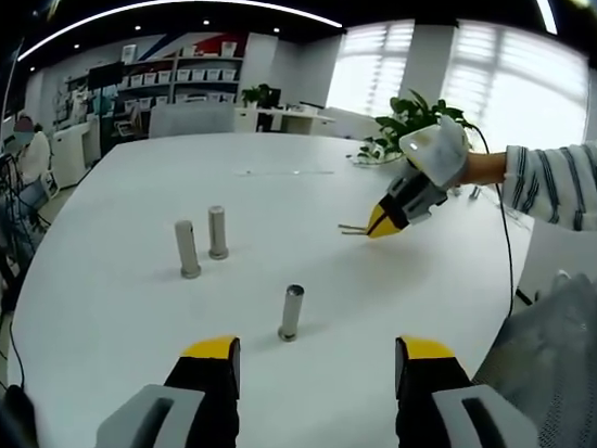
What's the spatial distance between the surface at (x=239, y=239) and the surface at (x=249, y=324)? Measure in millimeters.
144 millimetres.
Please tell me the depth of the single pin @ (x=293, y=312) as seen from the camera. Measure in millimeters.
177 millimetres.
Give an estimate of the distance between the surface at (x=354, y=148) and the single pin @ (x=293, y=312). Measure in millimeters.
1113 millimetres.
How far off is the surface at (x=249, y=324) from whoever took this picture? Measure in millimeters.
204 millimetres.
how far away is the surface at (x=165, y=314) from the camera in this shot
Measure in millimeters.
192 millimetres.
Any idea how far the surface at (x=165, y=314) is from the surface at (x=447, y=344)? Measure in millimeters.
315 millimetres.
